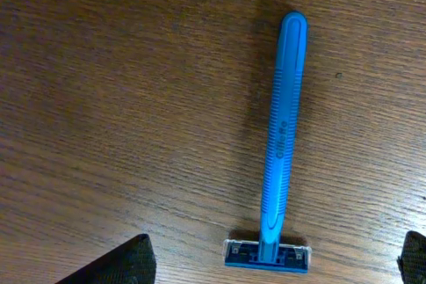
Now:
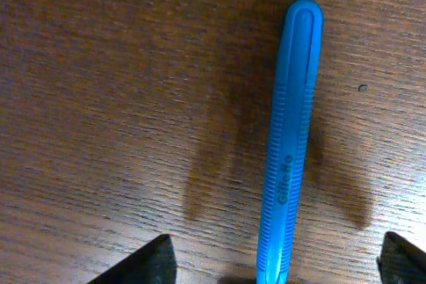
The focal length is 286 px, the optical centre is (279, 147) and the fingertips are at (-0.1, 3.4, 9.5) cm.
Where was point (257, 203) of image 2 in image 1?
[261, 166]
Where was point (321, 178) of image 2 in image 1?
[310, 145]
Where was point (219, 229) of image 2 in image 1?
[231, 187]
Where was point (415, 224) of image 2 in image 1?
[385, 184]
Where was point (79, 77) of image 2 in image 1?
[133, 67]
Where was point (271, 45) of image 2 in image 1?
[272, 44]
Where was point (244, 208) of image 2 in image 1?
[251, 170]
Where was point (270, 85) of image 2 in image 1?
[271, 73]
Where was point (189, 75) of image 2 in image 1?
[213, 65]
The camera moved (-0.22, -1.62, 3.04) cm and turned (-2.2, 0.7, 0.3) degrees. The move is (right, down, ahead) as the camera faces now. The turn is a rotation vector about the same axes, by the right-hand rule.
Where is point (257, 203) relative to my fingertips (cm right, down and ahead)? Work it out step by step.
In image 1: (261, 166)
Lens distortion: small
Without the rotation = (261, 166) rotated by (2.2, -0.7, -0.3) degrees = (258, 155)
Parallax in y = 155 - 203 = -48 px
Pixels from centre = 155 - 147 = 8 px
Depth = (focal length * move down - pixels from centre * move ahead) / parallax = (286 * (-1.62) - 8 * 3.04) / (-48) = (-463.32 - 24.32) / (-48) = -487.64 / (-48) = 10.2 cm
Right of the camera = (x - centre x) * depth / focal length = (257 - 279) * 10.2 / 286 = -0.8 cm
Down from the camera = (y - centre y) * depth / focal length = (203 - 147) * 10.2 / 286 = 2.0 cm
Offset = (right, down, depth) - fingertips = (-0.8, 2.0, 10.2) - (-0.1, 3.4, 9.5) = (-0.7, -1.4, 0.7) cm
Between the fingers? maybe
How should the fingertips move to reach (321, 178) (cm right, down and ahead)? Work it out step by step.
In image 1: (310, 145)
Lens distortion: small
Without the rotation = (310, 145) rotated by (2.2, -0.7, -0.3) degrees = (306, 134)
Parallax in y = 134 - 178 = -44 px
Pixels from centre = 134 - 147 = -13 px
Depth = (focal length * move down - pixels from centre * move ahead) / parallax = (286 * (-1.62) - (-13) * 3.04) / (-44) = (-463.32 - (-39.52)) / (-44) = -423.8 / (-44) = 9.6 cm
Right of the camera = (x - centre x) * depth / focal length = (321 - 279) * 9.6 / 286 = 1.4 cm
Down from the camera = (y - centre y) * depth / focal length = (178 - 147) * 9.6 / 286 = 1.0 cm
Offset = (right, down, depth) - fingertips = (1.4, 1.0, 9.6) - (-0.1, 3.4, 9.5) = (1.5, -2.4, 0.1) cm
Between the fingers? no
